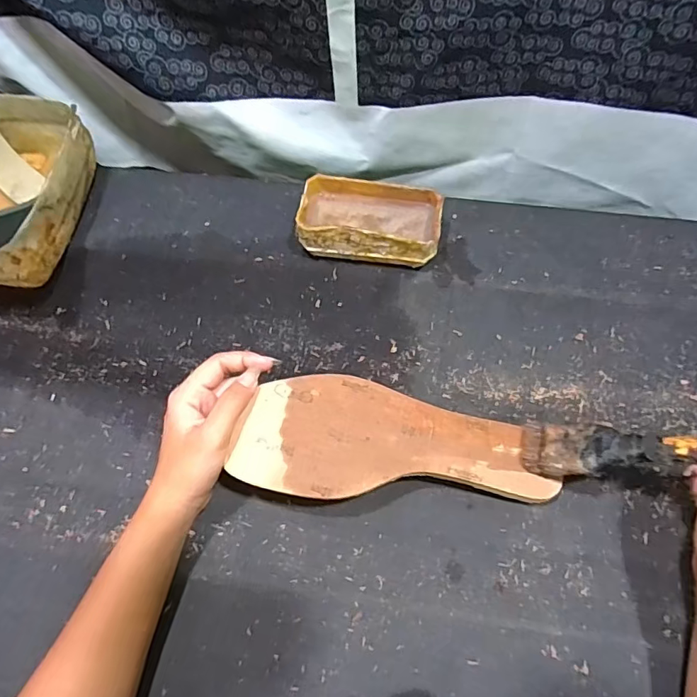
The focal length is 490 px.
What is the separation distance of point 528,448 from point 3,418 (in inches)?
16.62

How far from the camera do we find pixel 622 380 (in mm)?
440

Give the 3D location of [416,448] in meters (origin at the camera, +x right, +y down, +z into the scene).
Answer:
(0.048, 0.071, 0.350)

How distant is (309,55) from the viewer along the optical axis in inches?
22.58

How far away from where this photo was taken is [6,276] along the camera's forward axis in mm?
417

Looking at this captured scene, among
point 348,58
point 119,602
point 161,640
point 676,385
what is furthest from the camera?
point 348,58

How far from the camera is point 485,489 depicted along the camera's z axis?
351 millimetres

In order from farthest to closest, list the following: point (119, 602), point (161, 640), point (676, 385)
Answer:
point (676, 385) > point (161, 640) > point (119, 602)

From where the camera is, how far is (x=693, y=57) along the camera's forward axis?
20.93 inches

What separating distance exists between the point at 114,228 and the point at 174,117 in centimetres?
24.7

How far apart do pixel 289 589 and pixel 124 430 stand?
0.603ft

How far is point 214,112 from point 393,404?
483 millimetres

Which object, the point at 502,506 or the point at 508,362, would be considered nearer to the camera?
the point at 502,506

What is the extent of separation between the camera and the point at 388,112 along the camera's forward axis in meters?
0.62

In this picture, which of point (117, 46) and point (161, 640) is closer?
point (161, 640)

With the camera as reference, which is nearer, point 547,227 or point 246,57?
point 547,227

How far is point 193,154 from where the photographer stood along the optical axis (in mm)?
826

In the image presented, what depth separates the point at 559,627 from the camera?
1.101 ft

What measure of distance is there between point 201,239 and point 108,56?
0.997 feet

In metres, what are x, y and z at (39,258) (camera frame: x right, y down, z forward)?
(-0.271, -0.079, 0.431)

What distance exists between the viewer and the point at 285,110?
63.8cm

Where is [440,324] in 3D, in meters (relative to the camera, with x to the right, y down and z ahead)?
(0.084, -0.022, 0.453)

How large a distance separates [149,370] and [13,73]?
19.69 inches
